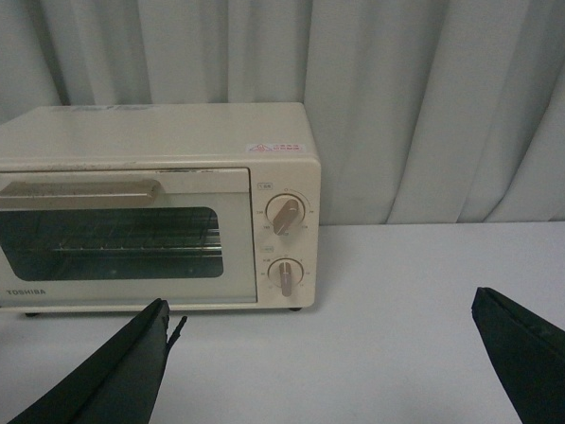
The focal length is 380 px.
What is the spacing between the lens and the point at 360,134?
20.92 inches

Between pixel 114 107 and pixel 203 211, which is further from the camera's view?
pixel 114 107

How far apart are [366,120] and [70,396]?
0.504 m

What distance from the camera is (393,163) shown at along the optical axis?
0.558 metres

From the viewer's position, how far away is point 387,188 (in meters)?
0.582

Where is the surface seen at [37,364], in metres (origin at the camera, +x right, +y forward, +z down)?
(-0.258, 0.386, 0.161)

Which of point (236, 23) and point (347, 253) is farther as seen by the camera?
point (347, 253)

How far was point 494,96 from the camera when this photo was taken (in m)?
0.468

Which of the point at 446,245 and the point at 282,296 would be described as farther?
the point at 446,245

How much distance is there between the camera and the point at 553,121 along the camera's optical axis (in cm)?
49.3

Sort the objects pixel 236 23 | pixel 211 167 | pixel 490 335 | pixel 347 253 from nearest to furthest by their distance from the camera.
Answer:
pixel 490 335
pixel 211 167
pixel 236 23
pixel 347 253

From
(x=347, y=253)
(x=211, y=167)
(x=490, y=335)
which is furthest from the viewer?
(x=347, y=253)

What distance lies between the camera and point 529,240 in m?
0.585

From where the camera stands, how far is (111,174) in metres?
0.326

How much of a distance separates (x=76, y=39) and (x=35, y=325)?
35.1cm

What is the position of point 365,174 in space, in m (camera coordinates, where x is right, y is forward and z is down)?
(0.124, 0.568, -0.056)

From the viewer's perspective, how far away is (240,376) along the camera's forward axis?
14.87 inches

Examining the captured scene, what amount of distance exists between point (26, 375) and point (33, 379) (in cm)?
1.1

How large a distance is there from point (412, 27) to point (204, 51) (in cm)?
25.4

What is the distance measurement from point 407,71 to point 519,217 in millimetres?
322

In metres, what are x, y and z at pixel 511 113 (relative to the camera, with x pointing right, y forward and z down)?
(0.306, 0.507, -0.132)

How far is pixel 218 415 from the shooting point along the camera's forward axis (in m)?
0.342

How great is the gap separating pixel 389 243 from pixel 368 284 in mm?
106
